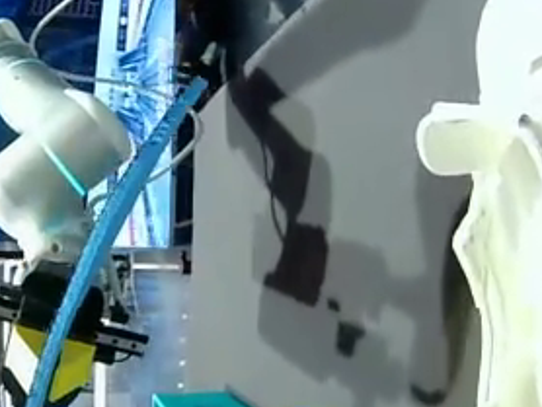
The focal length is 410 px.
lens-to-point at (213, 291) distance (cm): 82
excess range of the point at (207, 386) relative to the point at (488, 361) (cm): 60
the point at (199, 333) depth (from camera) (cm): 87
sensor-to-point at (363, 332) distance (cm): 42
